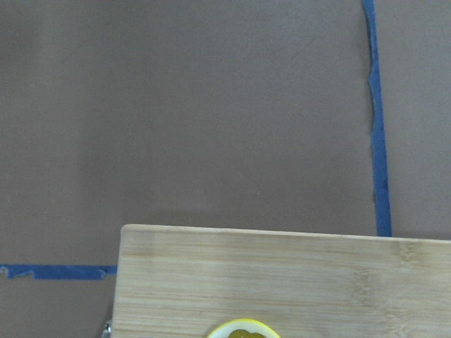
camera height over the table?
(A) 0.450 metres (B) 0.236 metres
B
